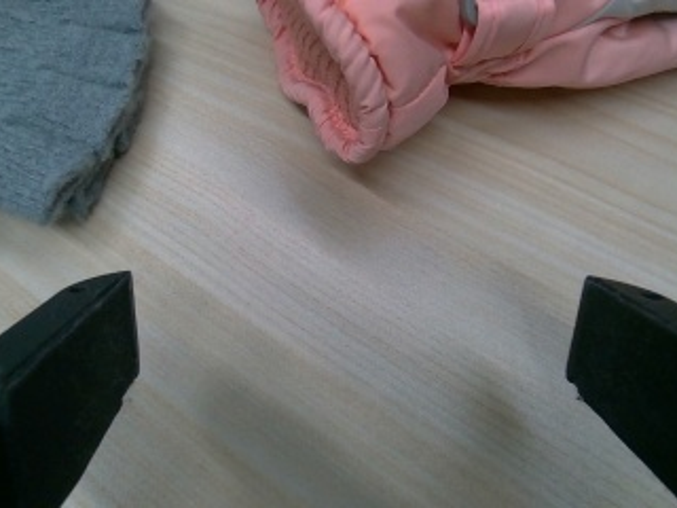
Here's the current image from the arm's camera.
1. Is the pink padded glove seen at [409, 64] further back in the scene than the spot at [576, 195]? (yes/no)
No.
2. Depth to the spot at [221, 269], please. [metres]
0.125
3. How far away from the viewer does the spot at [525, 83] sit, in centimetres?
13.8
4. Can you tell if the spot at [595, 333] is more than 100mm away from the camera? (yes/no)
No.
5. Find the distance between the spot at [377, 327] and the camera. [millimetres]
121
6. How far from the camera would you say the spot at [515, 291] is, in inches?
5.1
